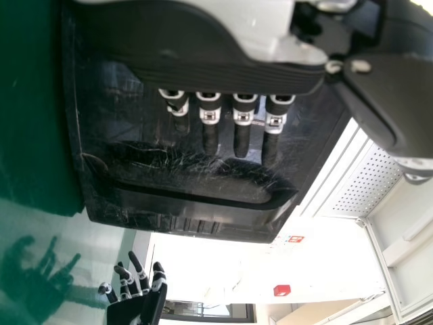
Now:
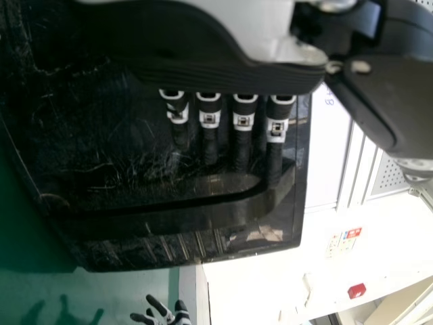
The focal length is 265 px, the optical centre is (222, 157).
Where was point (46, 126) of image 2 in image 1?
[119, 103]
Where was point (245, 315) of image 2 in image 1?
[176, 283]
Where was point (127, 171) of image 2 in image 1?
[175, 160]
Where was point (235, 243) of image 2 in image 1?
[228, 232]
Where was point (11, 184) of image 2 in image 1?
[57, 137]
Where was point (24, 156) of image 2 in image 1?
[82, 118]
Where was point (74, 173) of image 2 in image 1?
[126, 147]
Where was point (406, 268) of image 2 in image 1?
[330, 284]
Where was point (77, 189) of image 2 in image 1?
[122, 160]
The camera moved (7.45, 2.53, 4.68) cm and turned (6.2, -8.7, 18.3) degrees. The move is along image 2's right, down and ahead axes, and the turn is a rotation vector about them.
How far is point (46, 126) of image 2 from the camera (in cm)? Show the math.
In image 1: (119, 103)
Lens distortion: too large to triangulate
Depth ≈ 17.3 cm
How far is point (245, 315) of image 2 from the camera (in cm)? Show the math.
In image 1: (176, 283)
Lens distortion: too large to triangulate
Depth ≈ 116.5 cm
